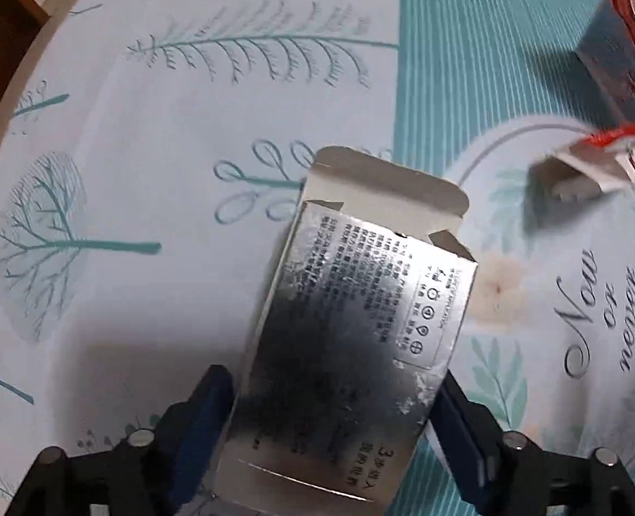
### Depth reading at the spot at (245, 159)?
The spot at (245, 159) sits about 14.2 centimetres away.

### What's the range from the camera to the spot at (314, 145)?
The spot at (314, 145) sits about 14.3 centimetres away.

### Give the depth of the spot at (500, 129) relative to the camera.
14.3 centimetres from the camera.

